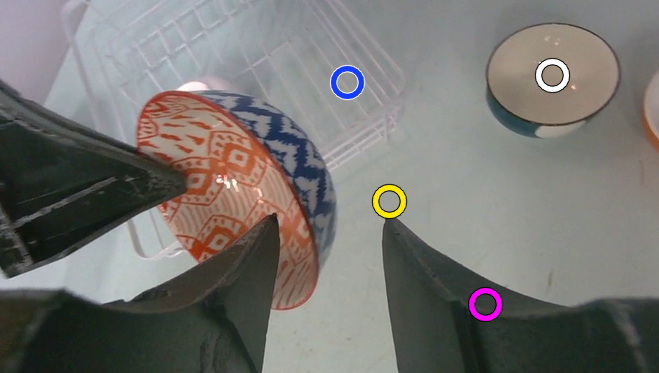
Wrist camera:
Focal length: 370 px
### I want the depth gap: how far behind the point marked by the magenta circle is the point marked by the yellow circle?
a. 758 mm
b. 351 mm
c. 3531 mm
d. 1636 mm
b

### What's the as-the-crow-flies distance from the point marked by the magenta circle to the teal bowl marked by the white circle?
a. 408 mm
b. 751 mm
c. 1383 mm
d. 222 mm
a

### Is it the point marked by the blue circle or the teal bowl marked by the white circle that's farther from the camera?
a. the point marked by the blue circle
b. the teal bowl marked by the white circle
a

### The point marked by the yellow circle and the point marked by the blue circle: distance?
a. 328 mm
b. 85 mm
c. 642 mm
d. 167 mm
d

